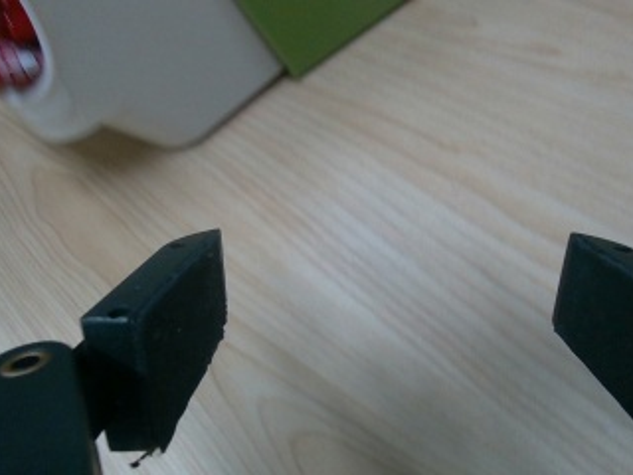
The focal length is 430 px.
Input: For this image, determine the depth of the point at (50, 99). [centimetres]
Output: 15.1
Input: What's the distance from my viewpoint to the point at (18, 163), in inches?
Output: 8.3
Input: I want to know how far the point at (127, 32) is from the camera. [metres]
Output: 0.153
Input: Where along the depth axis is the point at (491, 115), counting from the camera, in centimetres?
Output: 19.6
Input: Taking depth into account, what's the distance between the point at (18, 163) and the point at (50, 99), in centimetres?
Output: 8.0
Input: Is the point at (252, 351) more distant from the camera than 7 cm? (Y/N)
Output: Y
